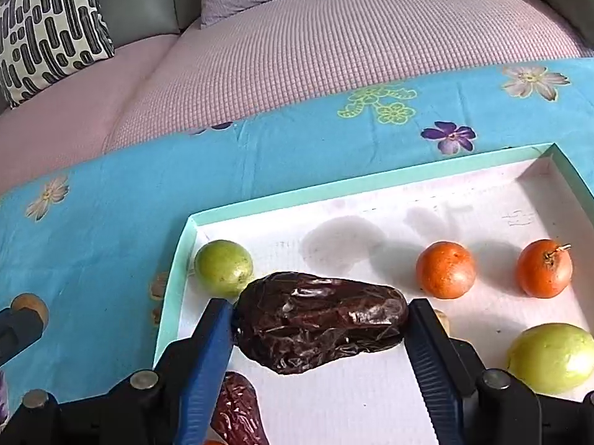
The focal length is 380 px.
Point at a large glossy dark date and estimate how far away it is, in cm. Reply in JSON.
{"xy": [320, 329], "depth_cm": 10.1}
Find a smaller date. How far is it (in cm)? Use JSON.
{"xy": [242, 414], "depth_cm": 17.9}
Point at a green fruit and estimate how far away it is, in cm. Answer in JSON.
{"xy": [223, 267], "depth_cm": 23.8}
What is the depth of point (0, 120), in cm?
77.3
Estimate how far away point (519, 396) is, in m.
0.063
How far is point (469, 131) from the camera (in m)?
0.312
